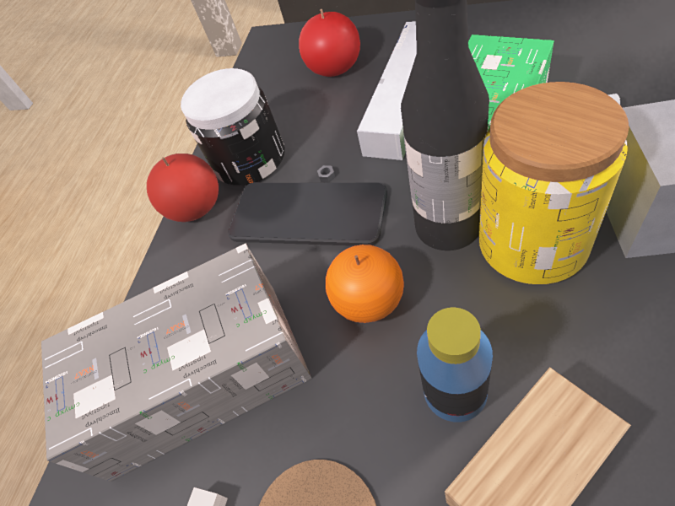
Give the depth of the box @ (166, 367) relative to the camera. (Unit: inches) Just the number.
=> 13.3
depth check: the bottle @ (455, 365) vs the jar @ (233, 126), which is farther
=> jar
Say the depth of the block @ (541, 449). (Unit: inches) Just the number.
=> 11.3
